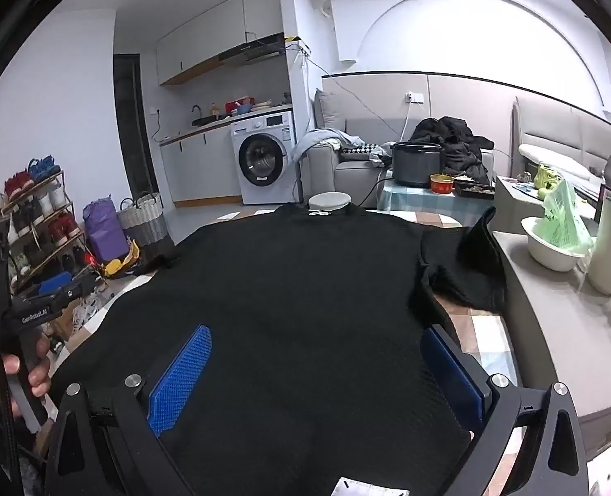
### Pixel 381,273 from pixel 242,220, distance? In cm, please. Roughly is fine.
42 centimetres

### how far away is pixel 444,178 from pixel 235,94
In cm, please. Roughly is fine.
281 centimetres

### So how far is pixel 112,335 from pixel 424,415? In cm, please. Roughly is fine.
45 centimetres

